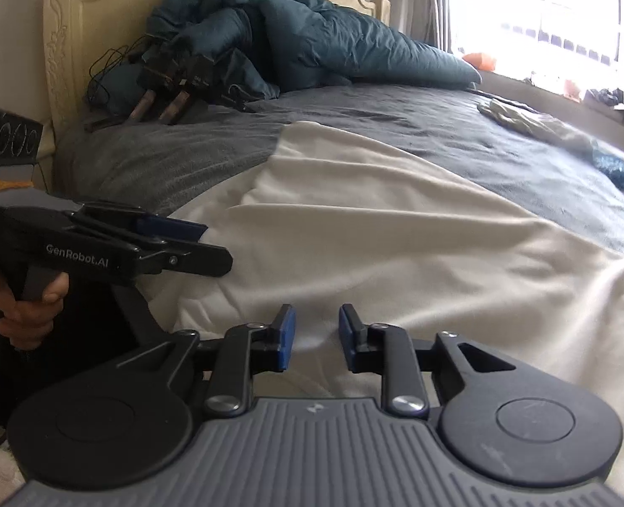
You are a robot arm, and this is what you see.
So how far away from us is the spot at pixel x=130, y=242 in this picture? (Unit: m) about 0.144 m
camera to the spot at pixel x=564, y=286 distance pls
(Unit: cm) about 17.2 cm
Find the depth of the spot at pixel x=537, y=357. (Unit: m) about 0.141 m
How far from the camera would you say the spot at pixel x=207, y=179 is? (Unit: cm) about 32.8 cm
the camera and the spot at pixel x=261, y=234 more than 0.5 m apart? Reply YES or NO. NO
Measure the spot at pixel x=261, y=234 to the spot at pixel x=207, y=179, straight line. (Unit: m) about 0.161 m
